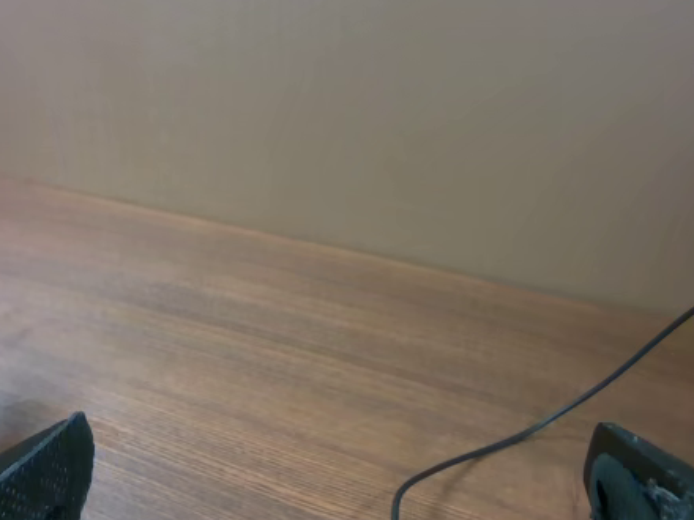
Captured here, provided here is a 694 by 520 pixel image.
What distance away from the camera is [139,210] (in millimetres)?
699

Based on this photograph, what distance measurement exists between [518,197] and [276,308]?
0.971ft

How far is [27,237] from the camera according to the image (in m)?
0.588

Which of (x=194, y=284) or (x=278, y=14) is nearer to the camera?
(x=194, y=284)

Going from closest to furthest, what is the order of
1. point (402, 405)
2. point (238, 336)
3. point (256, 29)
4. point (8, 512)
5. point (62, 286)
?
1. point (8, 512)
2. point (402, 405)
3. point (238, 336)
4. point (62, 286)
5. point (256, 29)

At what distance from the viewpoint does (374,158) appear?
0.605 metres

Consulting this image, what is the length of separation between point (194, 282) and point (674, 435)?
1.465 ft

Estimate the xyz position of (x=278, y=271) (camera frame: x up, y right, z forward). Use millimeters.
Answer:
(-13, -77, 574)

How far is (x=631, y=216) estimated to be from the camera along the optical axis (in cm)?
55.3

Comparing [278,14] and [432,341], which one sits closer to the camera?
[432,341]

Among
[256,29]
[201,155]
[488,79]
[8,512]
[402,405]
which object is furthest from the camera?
[201,155]

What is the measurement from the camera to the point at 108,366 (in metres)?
0.397

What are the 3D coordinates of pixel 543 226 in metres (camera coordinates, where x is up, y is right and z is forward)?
(0.039, 0.223, 0.583)

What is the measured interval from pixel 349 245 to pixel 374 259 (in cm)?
4.6

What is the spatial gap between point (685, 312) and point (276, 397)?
0.475m

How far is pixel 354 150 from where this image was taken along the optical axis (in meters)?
0.608

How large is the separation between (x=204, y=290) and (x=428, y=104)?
31.3 centimetres

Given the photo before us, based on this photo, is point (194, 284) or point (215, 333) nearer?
point (215, 333)

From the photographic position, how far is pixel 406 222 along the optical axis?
2.055ft

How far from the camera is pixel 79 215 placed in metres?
0.661

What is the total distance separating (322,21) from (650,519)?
57.4cm

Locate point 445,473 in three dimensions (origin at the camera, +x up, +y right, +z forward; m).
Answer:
(-0.140, 0.065, 0.337)

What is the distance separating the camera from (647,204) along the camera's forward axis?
0.543 metres
